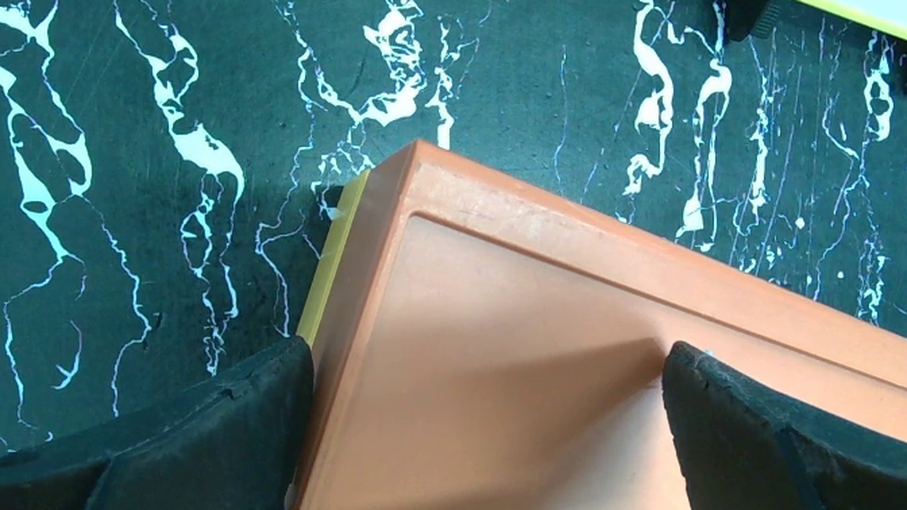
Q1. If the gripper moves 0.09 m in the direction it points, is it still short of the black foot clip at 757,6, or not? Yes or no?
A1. Yes.

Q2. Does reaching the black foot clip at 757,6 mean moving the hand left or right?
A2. right

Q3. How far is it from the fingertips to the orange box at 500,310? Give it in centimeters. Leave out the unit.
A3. 1.9

